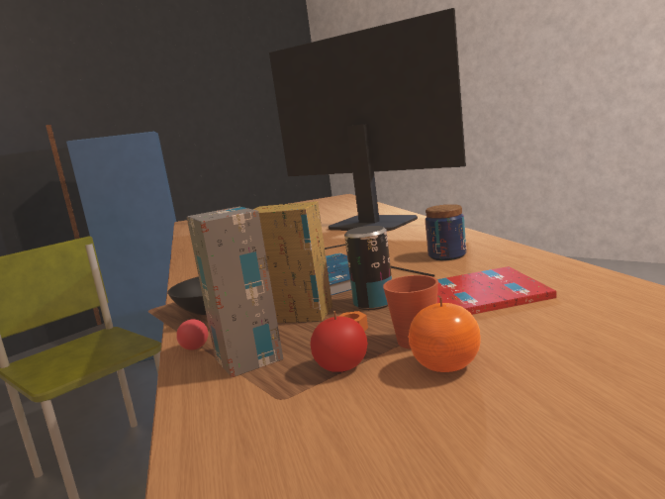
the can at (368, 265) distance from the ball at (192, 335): 27 cm
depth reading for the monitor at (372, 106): 137 cm
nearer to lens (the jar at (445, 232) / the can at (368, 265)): The can
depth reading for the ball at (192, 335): 73 cm
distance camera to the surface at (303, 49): 146 cm
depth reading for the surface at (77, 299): 212 cm
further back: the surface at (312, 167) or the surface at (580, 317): The surface at (312, 167)
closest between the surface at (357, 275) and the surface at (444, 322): The surface at (444, 322)
